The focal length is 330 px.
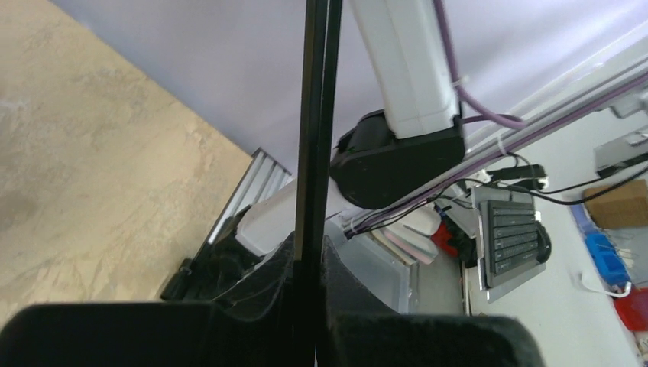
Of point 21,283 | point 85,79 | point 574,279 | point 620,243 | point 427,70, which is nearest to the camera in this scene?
point 427,70

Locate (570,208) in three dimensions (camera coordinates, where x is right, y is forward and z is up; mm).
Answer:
(1877, 2529, -170)

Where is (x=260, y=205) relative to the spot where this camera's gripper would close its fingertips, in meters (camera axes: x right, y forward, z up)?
(-0.083, 0.289, -0.001)

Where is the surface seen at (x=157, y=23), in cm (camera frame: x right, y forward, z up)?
(-31.9, 60.4, 30.3)

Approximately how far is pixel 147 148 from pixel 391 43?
0.511 m

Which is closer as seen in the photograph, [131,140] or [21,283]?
[21,283]

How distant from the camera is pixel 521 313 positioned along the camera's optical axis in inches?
90.55

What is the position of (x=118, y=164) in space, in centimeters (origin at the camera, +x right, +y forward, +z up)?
(-35.0, 54.0, 3.6)

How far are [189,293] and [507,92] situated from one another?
66.2 cm

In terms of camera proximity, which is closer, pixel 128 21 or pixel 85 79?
pixel 85 79

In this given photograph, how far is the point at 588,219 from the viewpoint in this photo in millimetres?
2407

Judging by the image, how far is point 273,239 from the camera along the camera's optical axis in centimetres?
42.9

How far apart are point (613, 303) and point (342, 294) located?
2.707 meters

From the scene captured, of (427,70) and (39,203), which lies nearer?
(427,70)

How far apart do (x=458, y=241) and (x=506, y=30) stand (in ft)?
7.911

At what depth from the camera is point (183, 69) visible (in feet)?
2.165

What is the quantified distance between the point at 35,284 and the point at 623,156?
784 mm

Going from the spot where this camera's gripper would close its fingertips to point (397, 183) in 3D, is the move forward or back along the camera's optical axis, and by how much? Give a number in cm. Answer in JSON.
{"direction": "forward", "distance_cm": 14.7}

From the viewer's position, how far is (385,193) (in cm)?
30.5

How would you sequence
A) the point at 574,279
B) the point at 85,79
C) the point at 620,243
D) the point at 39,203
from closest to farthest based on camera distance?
the point at 39,203
the point at 85,79
the point at 574,279
the point at 620,243

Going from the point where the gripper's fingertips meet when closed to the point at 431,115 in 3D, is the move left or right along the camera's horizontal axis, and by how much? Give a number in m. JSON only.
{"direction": "right", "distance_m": 0.090}

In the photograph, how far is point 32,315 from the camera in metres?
0.032

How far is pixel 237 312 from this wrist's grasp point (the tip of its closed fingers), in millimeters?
83

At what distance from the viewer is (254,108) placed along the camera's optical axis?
69.9 cm

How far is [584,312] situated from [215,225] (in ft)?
7.854

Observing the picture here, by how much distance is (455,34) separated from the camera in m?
0.560

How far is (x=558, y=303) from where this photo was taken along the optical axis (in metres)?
2.153
